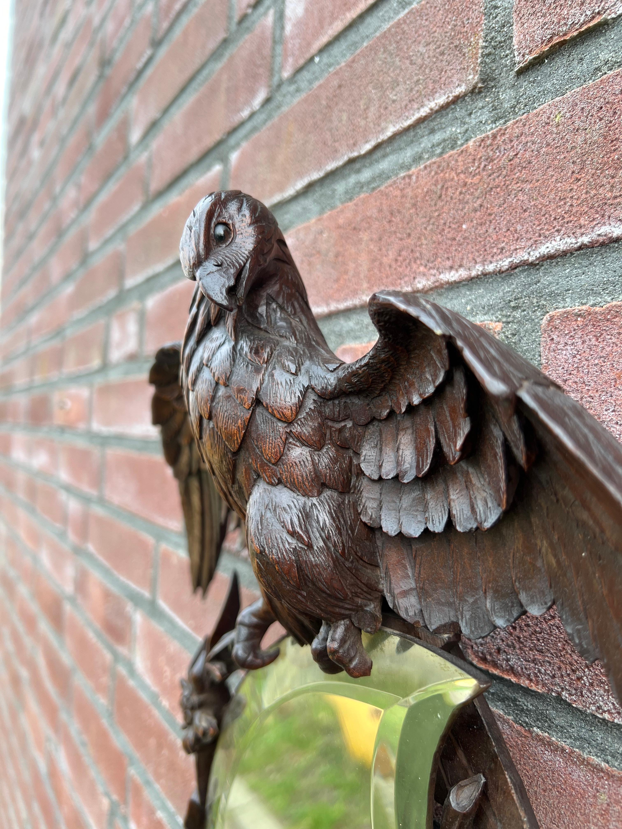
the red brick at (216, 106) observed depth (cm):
52.3
